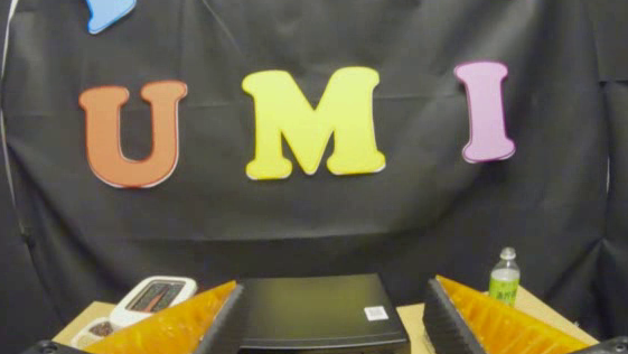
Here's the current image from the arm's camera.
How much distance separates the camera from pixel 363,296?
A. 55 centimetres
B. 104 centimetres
A.
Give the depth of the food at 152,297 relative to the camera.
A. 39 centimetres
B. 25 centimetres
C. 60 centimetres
C.
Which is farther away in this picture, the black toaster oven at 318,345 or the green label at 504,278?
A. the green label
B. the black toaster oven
A.
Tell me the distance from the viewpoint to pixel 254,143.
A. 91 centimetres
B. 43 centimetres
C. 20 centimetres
A.
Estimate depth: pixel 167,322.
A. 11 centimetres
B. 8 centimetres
A.
